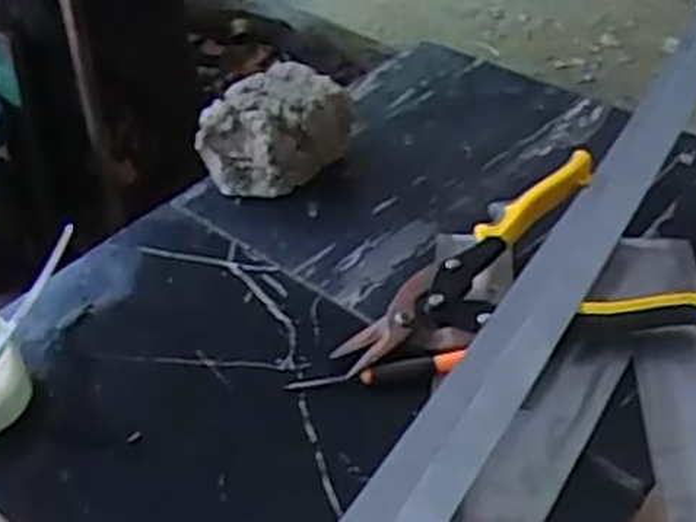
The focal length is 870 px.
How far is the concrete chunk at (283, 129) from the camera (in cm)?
70.2
